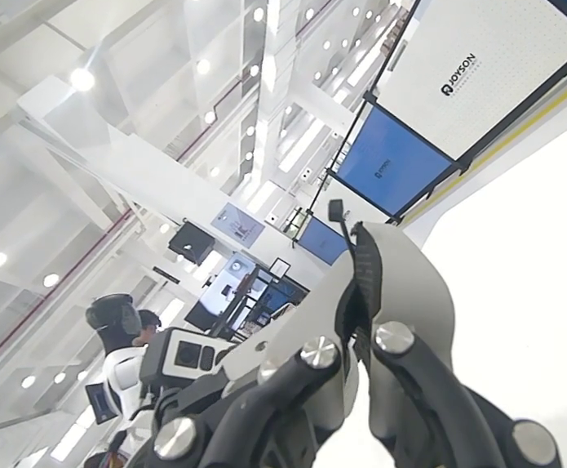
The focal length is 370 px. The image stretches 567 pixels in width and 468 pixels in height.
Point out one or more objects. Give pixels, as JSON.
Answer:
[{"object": "zip tie", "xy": [334, 207]}]

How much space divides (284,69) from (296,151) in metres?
1.193

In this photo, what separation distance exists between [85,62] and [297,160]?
2.996 m

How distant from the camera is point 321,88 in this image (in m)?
5.816

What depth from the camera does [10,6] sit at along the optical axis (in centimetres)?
351.6

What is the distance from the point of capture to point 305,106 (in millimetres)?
5829

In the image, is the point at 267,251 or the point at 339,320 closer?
the point at 339,320

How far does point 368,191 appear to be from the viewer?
3417 millimetres

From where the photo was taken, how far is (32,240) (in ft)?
15.958

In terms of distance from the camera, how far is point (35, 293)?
528.7cm

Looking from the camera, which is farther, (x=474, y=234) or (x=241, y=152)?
(x=241, y=152)

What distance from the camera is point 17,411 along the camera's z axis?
229.06 inches

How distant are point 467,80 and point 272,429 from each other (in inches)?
93.71

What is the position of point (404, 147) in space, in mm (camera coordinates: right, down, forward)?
(936, -669, 2686)

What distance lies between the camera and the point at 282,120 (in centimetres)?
596.9

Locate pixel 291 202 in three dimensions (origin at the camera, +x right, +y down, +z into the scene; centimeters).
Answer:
(20.4, -49.8, 597.0)

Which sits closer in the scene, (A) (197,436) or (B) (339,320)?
(A) (197,436)

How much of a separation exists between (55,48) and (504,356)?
4.041m
